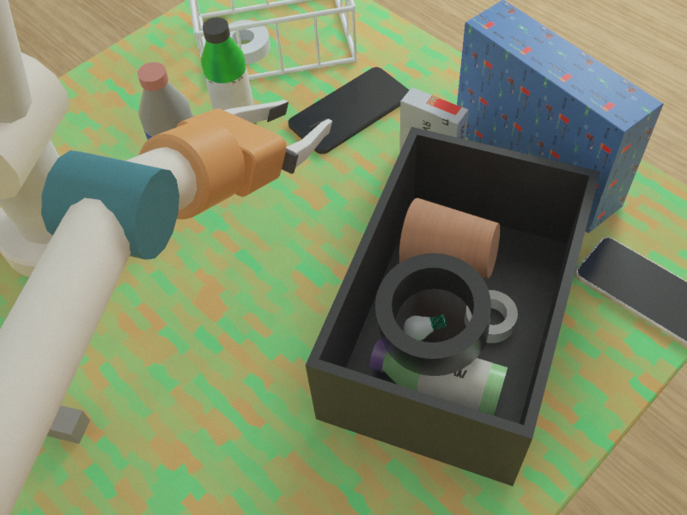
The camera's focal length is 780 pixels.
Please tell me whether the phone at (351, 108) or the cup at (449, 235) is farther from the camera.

phone

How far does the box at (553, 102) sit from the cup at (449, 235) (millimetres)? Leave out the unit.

191

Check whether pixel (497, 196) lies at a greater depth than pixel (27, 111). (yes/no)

Yes.

